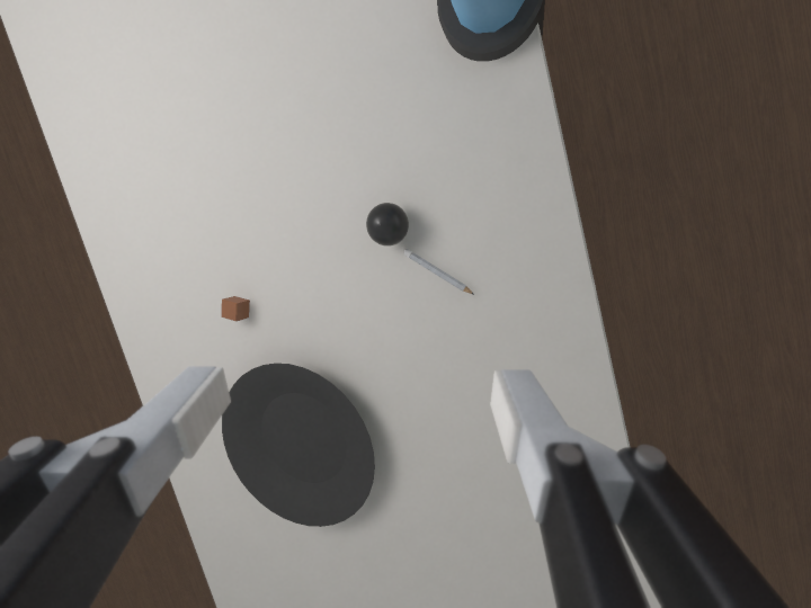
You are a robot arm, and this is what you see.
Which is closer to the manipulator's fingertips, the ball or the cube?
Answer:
ball
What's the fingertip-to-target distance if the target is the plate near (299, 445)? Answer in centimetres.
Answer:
43.6
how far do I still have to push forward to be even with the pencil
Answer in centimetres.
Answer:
27.8
